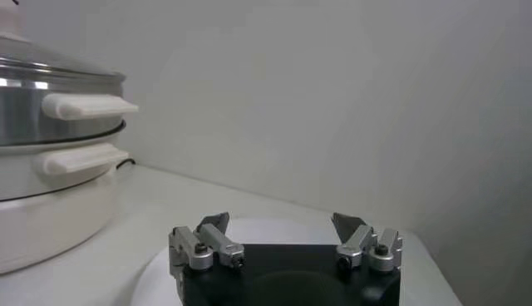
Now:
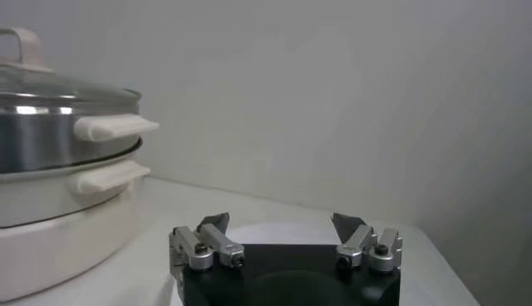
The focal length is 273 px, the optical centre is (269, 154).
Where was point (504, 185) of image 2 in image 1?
[506, 193]
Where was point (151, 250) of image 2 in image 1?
[128, 239]
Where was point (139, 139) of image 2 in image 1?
[122, 122]
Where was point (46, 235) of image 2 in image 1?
[8, 216]
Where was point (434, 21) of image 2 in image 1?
[440, 16]
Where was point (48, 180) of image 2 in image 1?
[11, 157]
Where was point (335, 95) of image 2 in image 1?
[333, 89]
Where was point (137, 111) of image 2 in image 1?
[120, 93]
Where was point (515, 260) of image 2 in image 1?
[514, 273]
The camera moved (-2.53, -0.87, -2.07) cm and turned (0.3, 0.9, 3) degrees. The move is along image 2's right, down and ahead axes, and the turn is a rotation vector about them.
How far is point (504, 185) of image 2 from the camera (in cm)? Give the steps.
In image 1: (506, 193)
Lens distortion: small
Without the rotation = (506, 193) rotated by (-0.3, -0.9, -3) degrees = (500, 182)
Disparity in x = 500 − 504 = -4 px, too small to triangulate
Estimated depth ≈ 54.0 cm
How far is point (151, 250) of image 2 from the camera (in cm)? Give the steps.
In image 1: (128, 239)
Lens distortion: small
Without the rotation = (128, 239) rotated by (-0.3, -0.9, -3) degrees = (127, 249)
Disparity in x = 127 − 151 = -24 px
Pixels from centre = 127 − 269 = -142 px
Depth = (focal length × move right − pixels from centre × move ahead) ÷ disparity = (273 × (-2.53) − (-142) × (-2.07)) ÷ (-24) = (-690.69 − 293.94) ÷ (-24) = -984.63 ÷ (-24) = 41.0 cm
